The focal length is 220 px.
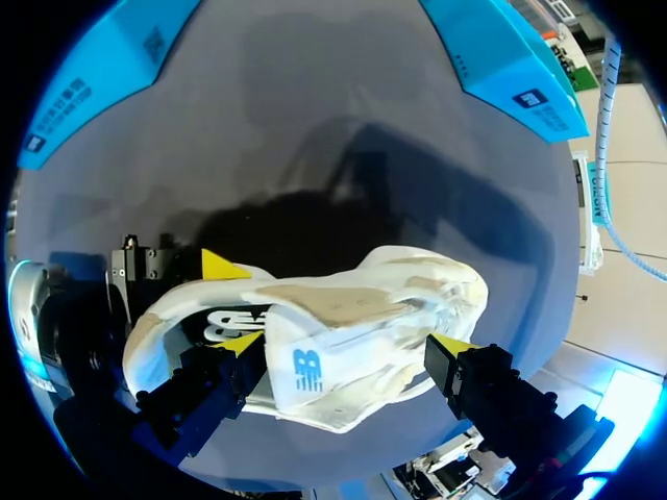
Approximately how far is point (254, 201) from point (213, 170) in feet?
0.166

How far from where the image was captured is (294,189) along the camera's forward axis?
0.178 m

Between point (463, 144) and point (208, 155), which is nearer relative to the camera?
point (208, 155)

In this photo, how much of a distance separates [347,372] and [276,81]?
0.249 meters

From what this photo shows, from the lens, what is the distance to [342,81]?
0.576ft

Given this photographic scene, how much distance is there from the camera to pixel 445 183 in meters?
0.222

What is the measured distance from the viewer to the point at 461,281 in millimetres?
156

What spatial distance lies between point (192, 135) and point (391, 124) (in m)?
0.198

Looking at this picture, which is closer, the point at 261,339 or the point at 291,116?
the point at 261,339

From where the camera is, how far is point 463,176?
0.751 ft

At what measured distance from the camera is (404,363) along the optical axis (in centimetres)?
12.2

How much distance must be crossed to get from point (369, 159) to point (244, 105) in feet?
0.439

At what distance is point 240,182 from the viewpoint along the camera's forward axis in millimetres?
163

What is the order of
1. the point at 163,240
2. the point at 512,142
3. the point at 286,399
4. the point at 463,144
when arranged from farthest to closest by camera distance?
1. the point at 512,142
2. the point at 463,144
3. the point at 163,240
4. the point at 286,399

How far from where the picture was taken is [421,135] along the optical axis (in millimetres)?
207

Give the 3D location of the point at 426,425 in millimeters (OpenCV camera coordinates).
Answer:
(130, 279, 265)

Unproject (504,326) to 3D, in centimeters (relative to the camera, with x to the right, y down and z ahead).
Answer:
(26.6, 12.0, 29.0)

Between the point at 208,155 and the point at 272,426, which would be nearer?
the point at 208,155

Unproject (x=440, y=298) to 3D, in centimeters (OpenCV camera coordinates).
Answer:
(5.9, 2.7, 13.0)

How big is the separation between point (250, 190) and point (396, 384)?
18.2 cm

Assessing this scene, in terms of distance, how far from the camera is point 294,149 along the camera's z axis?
17.3 cm

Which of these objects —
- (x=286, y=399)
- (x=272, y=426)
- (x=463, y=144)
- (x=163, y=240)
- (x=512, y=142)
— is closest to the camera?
(x=286, y=399)

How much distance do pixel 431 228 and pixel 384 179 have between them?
7.3 centimetres
